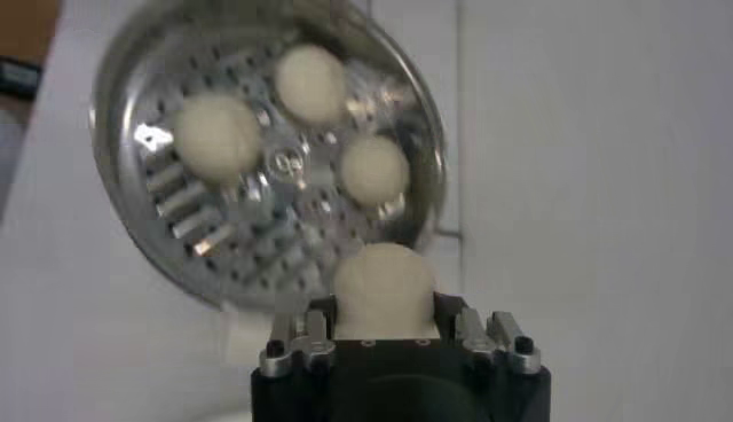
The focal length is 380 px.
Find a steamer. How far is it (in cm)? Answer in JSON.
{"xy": [149, 217], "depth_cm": 31.3}
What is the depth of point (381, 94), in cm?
41.1
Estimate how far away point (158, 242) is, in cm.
31.2
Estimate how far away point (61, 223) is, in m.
0.416
